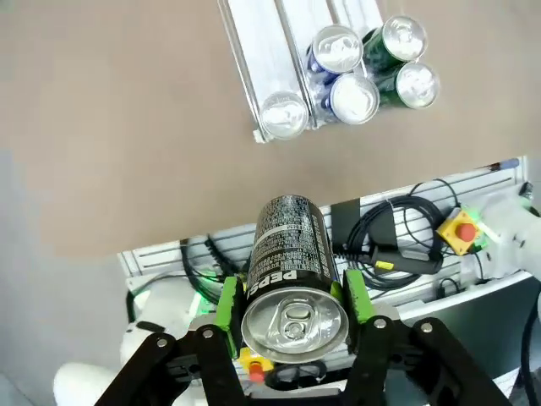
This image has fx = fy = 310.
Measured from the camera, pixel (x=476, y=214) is 23.6 inches away.
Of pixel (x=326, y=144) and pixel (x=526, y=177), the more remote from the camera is pixel (x=526, y=177).
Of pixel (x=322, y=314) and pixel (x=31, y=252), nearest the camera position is pixel (x=322, y=314).
